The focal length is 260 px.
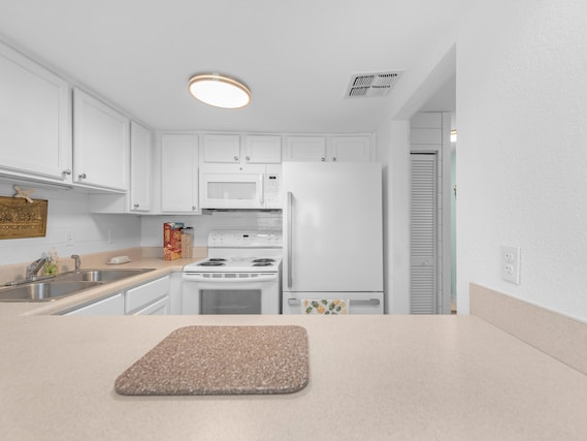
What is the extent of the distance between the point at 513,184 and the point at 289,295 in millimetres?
1696

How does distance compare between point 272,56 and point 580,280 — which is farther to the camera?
point 272,56

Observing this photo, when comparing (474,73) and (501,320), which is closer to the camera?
(501,320)

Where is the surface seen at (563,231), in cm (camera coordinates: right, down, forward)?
(67, 3, 61)

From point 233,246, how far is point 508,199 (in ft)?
8.19

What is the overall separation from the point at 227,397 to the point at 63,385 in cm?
33

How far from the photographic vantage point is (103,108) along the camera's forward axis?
2.04 metres

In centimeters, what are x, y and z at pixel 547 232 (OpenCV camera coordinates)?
(67, 3, 65)

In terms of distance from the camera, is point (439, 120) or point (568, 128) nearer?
point (568, 128)

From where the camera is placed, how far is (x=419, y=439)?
378 millimetres

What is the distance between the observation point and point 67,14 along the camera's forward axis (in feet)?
4.02

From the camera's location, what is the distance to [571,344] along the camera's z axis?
57 centimetres

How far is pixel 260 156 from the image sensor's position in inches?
105

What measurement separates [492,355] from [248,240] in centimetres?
246

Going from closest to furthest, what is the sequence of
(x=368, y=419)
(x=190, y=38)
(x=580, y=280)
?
(x=368, y=419)
(x=580, y=280)
(x=190, y=38)

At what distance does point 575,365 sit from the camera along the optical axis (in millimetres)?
556

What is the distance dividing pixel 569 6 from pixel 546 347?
2.79 ft

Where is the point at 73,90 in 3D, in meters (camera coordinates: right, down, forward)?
(-1.44, -0.86, 1.79)

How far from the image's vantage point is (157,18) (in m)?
1.22

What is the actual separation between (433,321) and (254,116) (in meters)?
2.06

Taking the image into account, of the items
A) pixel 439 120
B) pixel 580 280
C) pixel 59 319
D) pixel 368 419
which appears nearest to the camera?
pixel 368 419

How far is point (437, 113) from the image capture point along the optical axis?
2.31m

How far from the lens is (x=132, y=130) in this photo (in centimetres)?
240
